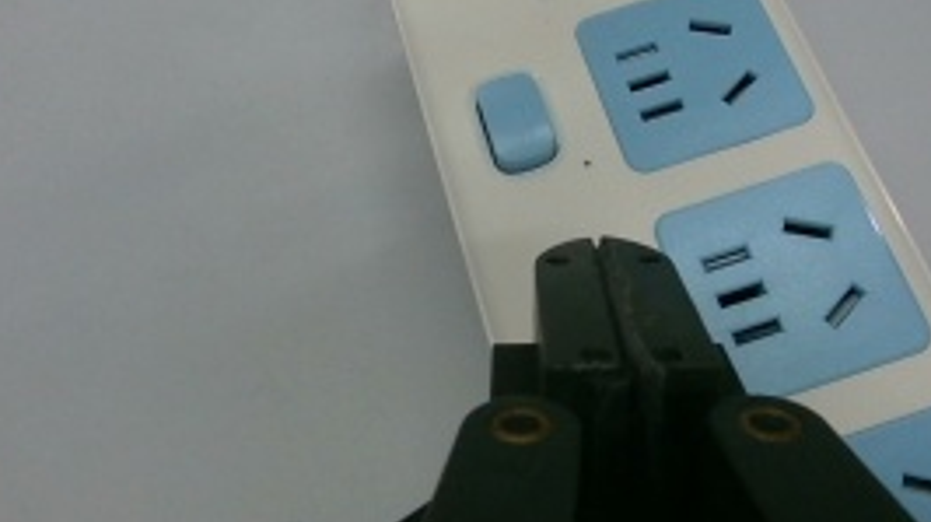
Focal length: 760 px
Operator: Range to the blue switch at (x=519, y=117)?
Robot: Around 0.134 m.
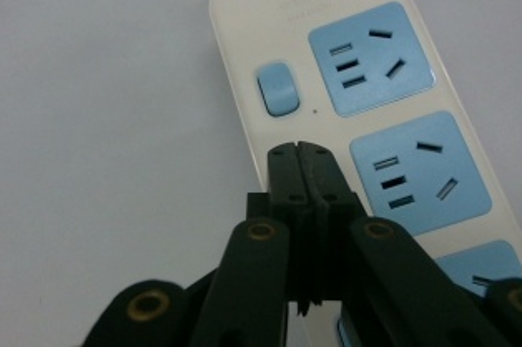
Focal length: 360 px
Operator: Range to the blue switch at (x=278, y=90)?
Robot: Around 0.124 m.
